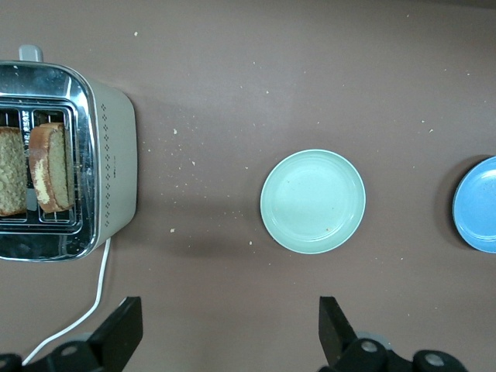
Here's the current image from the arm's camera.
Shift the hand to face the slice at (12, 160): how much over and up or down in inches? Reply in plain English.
The sideways and vertical offset from the gripper's axis to the slice at (12, 160) is 11.1 inches left and 3.1 inches up.

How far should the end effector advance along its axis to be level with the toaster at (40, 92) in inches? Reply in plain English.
Along the tool axis, the toaster at (40, 92) sits beyond the tool tip by 7.8 inches.

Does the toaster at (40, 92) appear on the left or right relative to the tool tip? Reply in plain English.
To line up with the toaster at (40, 92), the gripper must shift left.

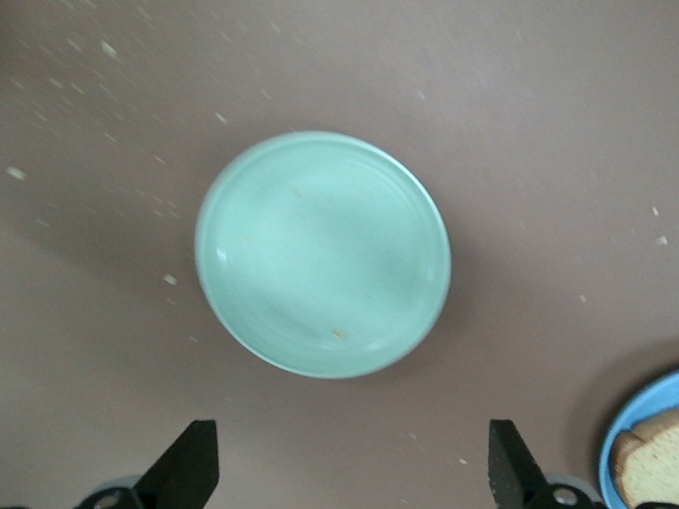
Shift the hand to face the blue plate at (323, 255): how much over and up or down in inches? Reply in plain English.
The sideways and vertical offset from the gripper's axis to the blue plate at (323, 255) is 1.6 inches left and 1.7 inches up.

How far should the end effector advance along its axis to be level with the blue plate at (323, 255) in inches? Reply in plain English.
Along the tool axis, the blue plate at (323, 255) sits beyond the tool tip by 8.7 inches.

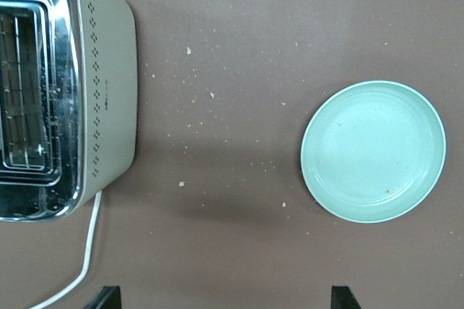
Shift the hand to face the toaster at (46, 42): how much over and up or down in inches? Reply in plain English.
The sideways and vertical offset from the gripper's axis to the toaster at (46, 42) is 6.3 inches left and 5.8 inches up.

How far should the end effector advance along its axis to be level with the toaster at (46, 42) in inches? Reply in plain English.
Along the tool axis, the toaster at (46, 42) sits beyond the tool tip by 5.7 inches.

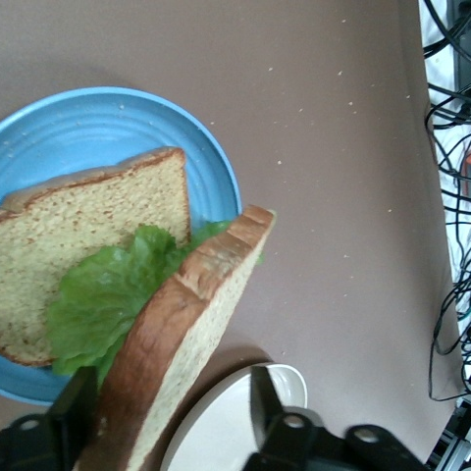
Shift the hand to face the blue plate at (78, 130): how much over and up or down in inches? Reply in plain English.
The sideways and vertical offset from the gripper's axis to the blue plate at (78, 130) is 2.3 inches left and 4.7 inches up.

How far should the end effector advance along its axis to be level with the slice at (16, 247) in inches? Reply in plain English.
Along the tool axis, the slice at (16, 247) sits beyond the tool tip by 1.4 inches.

